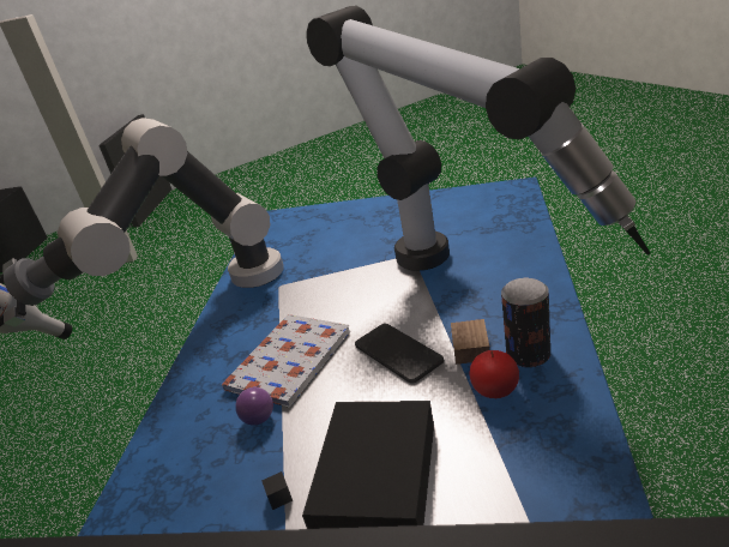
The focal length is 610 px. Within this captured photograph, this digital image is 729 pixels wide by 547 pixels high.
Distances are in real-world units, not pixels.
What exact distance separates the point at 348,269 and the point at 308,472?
51.7 centimetres

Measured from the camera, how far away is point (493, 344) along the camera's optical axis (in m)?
0.967

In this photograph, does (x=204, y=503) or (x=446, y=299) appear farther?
(x=446, y=299)

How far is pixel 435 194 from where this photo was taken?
1.476 m

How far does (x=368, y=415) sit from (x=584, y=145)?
45.8 centimetres

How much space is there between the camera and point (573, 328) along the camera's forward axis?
96.5 centimetres

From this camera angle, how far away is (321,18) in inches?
40.80

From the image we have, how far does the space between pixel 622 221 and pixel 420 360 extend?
1.175ft

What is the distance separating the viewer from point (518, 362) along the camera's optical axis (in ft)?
2.974

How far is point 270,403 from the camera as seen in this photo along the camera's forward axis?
0.899 meters

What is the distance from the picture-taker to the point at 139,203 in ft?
3.358

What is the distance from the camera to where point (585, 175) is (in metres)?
0.812

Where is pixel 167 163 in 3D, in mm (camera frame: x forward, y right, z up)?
(1066, -344, 191)

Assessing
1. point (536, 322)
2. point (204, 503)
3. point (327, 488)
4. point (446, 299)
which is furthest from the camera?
point (446, 299)

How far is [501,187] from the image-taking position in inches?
56.81

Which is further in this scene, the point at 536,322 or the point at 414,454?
the point at 536,322

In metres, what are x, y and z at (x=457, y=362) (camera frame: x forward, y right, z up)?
(0.939, 0.143, -0.138)

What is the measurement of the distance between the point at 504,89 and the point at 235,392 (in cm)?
60.9

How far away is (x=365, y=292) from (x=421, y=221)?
0.172 m

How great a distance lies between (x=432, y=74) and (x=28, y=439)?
5.812 feet

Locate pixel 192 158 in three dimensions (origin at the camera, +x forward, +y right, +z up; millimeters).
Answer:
(1116, -314, 209)

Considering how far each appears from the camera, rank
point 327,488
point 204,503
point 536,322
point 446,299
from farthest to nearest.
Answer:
point 446,299
point 536,322
point 204,503
point 327,488
